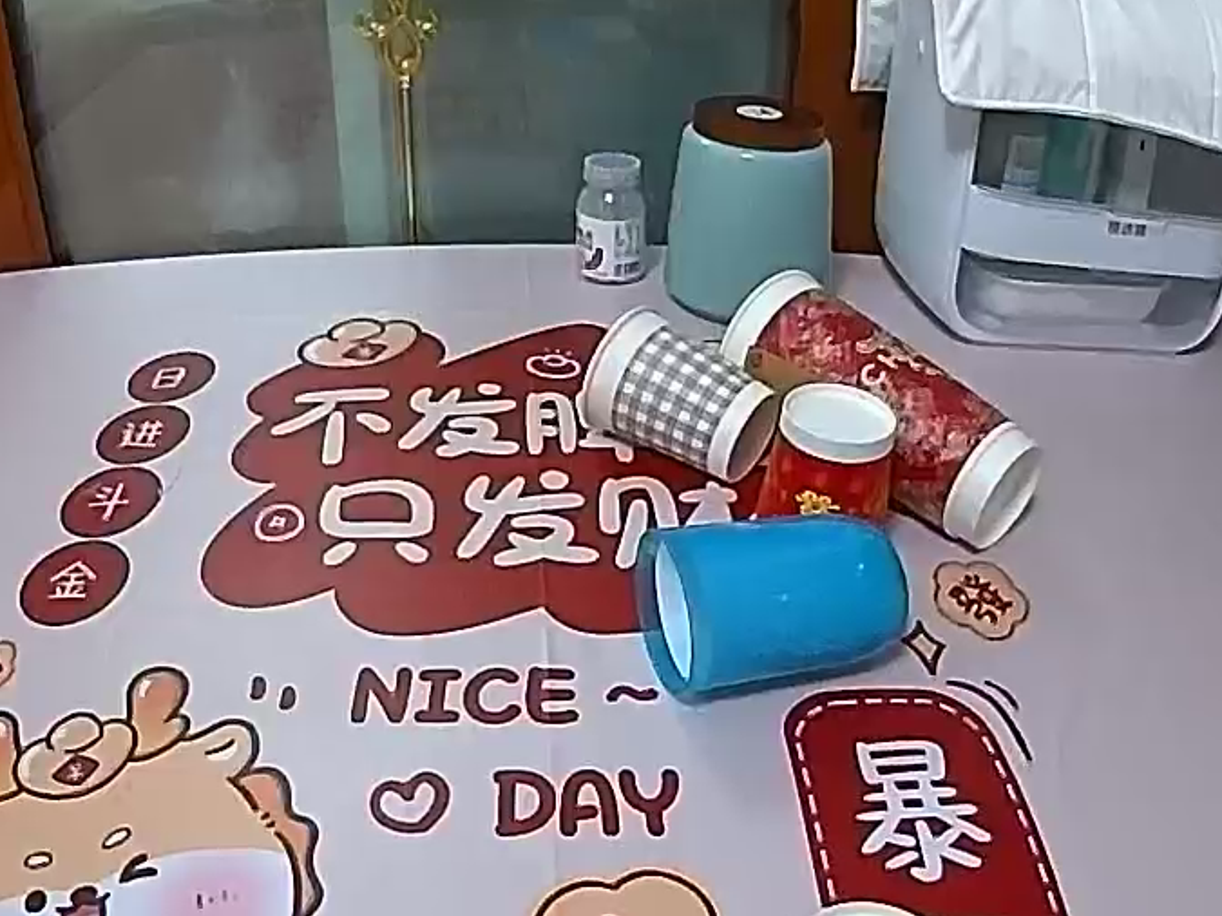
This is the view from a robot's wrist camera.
1. Trimming the picture from its right side, which would disappear sooner: the small red cup located at (837, 435) or the small bottle located at (607, 214)? Format: JSON
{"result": "the small red cup"}
2. Explaining to a person looking back at the camera: is the small bottle located at (607, 214) on their right or left relative to the small red cup located at (837, 435)? Format: JSON
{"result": "right"}
